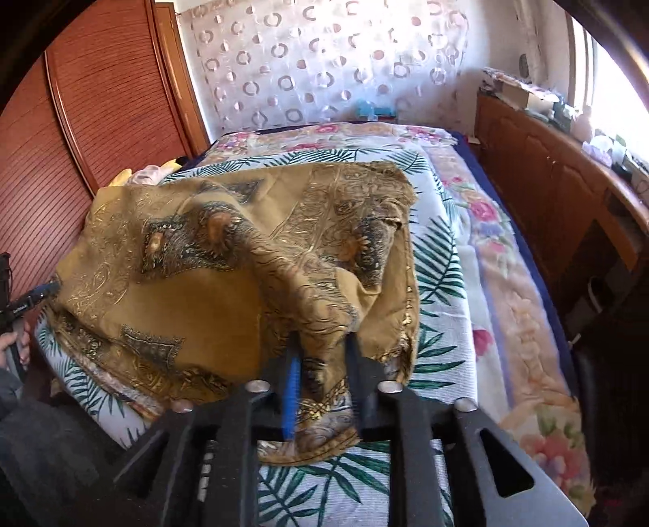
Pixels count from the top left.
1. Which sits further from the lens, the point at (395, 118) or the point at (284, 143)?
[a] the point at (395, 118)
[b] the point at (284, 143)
[a] the point at (395, 118)
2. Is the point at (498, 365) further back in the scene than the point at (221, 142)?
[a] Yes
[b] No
[b] No
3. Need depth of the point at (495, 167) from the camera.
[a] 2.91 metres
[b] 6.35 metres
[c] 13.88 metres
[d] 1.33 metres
[d] 1.33 metres
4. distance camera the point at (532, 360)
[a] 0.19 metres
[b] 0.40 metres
[b] 0.40 metres
